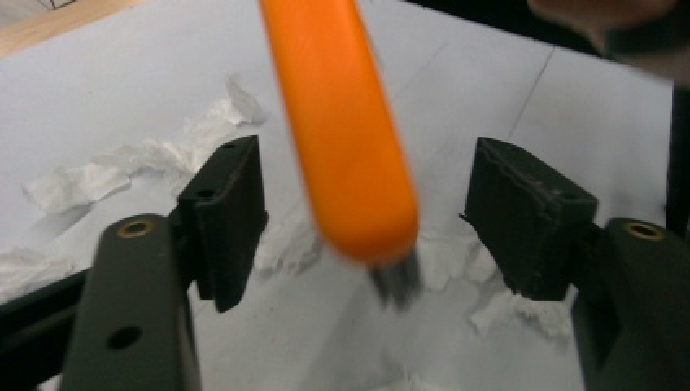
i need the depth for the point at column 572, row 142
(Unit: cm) 26.5
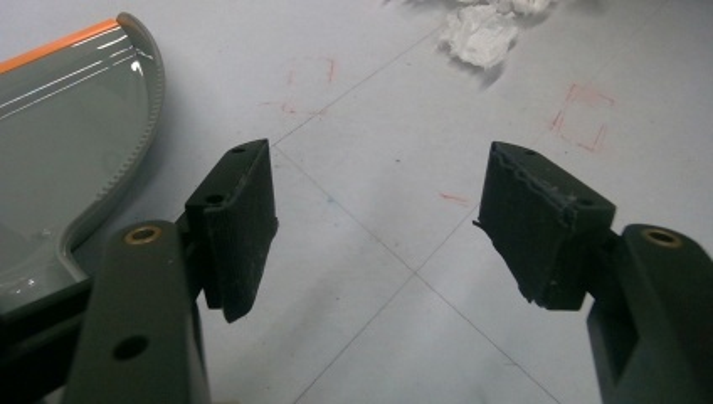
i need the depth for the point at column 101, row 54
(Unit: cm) 20.6
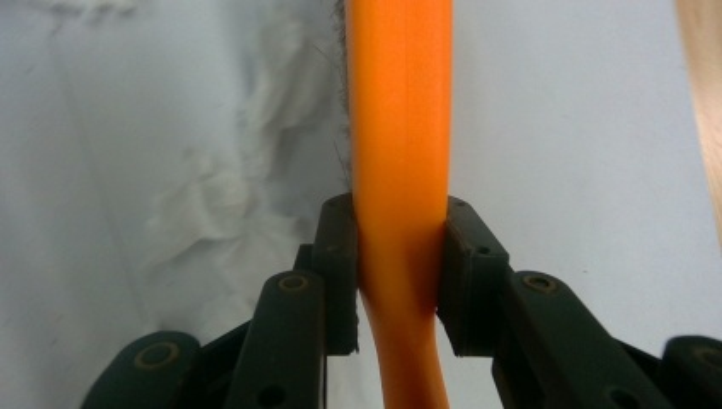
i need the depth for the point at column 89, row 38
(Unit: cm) 13.0
